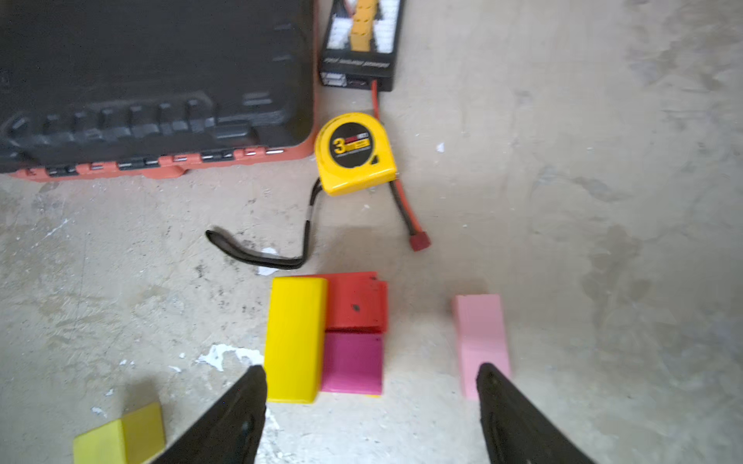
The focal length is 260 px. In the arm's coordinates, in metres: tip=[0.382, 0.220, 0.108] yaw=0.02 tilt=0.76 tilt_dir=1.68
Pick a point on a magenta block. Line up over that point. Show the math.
Magenta block: at (351, 364)
Where the gripper would land: (375, 356)
Offset right in the picture ≈ -0.014 m
Offset up in the picture ≈ -0.005 m
Picture right, in the arm's axes = (cos(yaw), sin(yaw)) = (cos(0.02), sin(0.02)) = (1.000, 0.020)
Picture up, in the arm's axes = (-sin(yaw), cos(yaw)) = (-0.020, 1.000)
Move = offset right × picture right + offset up × picture up = -0.014 × (1.000, 0.020) + (-0.005) × (-0.020, 1.000) = (-0.014, -0.005) m
New position = tip + move = (0.382, 0.220) + (-0.014, -0.005) = (0.368, 0.215) m
Distance to move = √((-0.014)² + (-0.005)²) = 0.015 m
Already lined up (within 0.02 m)? 0.015 < 0.02, so yes
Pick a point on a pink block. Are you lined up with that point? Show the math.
Pink block: at (480, 333)
Where the gripper would land: (375, 356)
Offset right in the picture ≈ 0.068 m
Offset up in the picture ≈ 0.009 m
Picture right, in the arm's axes = (cos(yaw), sin(yaw)) = (cos(0.02), sin(0.02)) = (1.000, 0.020)
Picture up, in the arm's axes = (-sin(yaw), cos(yaw)) = (-0.020, 1.000)
Move = offset right × picture right + offset up × picture up = 0.068 × (1.000, 0.020) + 0.009 × (-0.020, 1.000) = (0.068, 0.010) m
New position = tip + move = (0.382, 0.220) + (0.068, 0.010) = (0.450, 0.230) m
Distance to move = √(0.068² + 0.010²) = 0.069 m
Lined up (within 0.02 m)? 0.069 ≥ 0.02, so no
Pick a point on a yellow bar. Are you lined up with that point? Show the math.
Yellow bar: at (295, 337)
Where the gripper would land: (375, 356)
Offset right in the picture ≈ -0.041 m
Offset up in the picture ≈ 0.010 m
Picture right, in the arm's axes = (cos(yaw), sin(yaw)) = (cos(0.02), sin(0.02)) = (1.000, 0.020)
Picture up, in the arm's axes = (-sin(yaw), cos(yaw)) = (-0.020, 1.000)
Move = offset right × picture right + offset up × picture up = -0.041 × (1.000, 0.020) + 0.010 × (-0.020, 1.000) = (-0.041, 0.009) m
New position = tip + move = (0.382, 0.220) + (-0.041, 0.009) = (0.341, 0.229) m
Distance to move = √((-0.041)² + 0.009²) = 0.042 m
Lined up (within 0.02 m)? 0.042 ≥ 0.02, so no
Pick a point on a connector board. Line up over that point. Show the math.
Connector board: at (362, 39)
Where the gripper would land: (375, 356)
Offset right in the picture ≈ -0.010 m
Offset up in the picture ≈ 0.235 m
Picture right, in the arm's axes = (cos(yaw), sin(yaw)) = (cos(0.02), sin(0.02)) = (1.000, 0.020)
Picture up, in the arm's axes = (-sin(yaw), cos(yaw)) = (-0.020, 1.000)
Move = offset right × picture right + offset up × picture up = -0.010 × (1.000, 0.020) + 0.235 × (-0.020, 1.000) = (-0.015, 0.235) m
New position = tip + move = (0.382, 0.220) + (-0.015, 0.235) = (0.367, 0.455) m
Distance to move = √((-0.015)² + 0.235²) = 0.235 m
Already lined up (within 0.02 m)? 0.235 ≥ 0.02, so no
